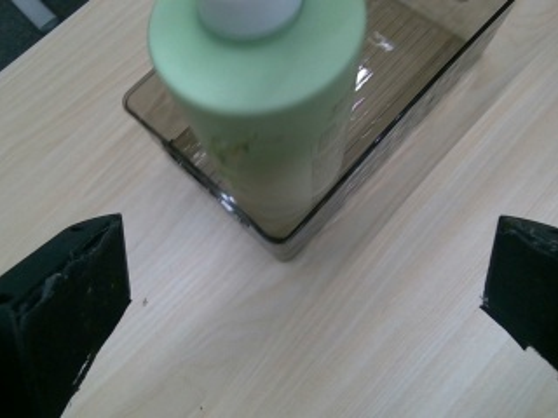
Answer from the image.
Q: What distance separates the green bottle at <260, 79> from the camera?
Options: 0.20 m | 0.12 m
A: 0.12 m
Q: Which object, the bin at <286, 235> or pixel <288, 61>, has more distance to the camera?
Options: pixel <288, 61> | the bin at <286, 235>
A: the bin at <286, 235>
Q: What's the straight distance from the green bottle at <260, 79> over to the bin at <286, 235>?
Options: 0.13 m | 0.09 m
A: 0.13 m
